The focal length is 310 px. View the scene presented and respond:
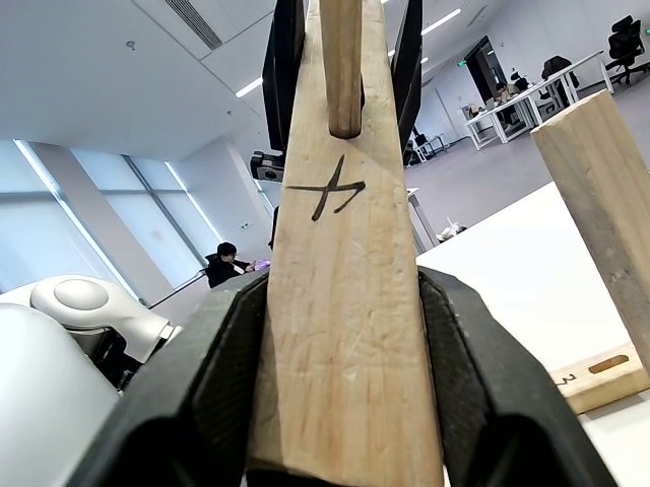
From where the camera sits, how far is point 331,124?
0.110 metres

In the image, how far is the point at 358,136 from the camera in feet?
0.367

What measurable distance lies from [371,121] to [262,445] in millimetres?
108

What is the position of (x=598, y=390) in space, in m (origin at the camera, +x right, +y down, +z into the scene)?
(0.206, 0.103, 0.240)

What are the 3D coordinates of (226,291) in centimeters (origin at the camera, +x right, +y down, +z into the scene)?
(-2.7, 0.8, 7.8)

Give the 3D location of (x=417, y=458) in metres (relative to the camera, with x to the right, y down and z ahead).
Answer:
(0.018, 0.043, 0.066)

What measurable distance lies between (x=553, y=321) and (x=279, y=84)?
384mm

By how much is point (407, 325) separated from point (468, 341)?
0.066ft

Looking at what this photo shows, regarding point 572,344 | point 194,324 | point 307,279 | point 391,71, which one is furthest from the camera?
point 572,344

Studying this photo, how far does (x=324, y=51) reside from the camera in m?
0.095

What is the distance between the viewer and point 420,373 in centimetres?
7.4

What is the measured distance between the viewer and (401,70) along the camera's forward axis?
0.134 meters

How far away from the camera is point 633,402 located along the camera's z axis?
0.233 metres

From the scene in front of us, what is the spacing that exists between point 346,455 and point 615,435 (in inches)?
10.59

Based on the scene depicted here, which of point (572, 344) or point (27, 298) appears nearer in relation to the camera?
point (27, 298)

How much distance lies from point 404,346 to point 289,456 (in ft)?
0.118

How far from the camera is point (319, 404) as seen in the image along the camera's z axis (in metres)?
0.073

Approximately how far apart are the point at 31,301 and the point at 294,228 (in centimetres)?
27.1

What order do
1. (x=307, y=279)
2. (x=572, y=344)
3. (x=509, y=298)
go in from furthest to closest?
(x=509, y=298) > (x=572, y=344) > (x=307, y=279)

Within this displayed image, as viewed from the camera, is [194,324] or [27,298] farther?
[27,298]

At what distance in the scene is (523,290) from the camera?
0.439m

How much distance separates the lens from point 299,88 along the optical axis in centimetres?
13.0

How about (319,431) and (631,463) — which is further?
(631,463)
